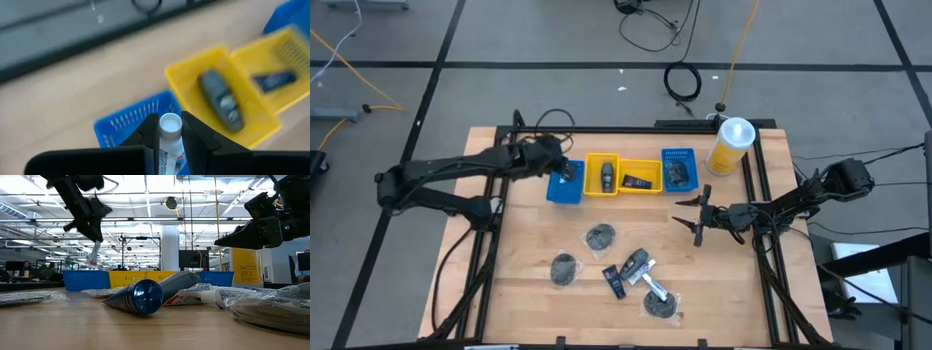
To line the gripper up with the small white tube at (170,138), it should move 0.2 cm left and 0.2 cm down.
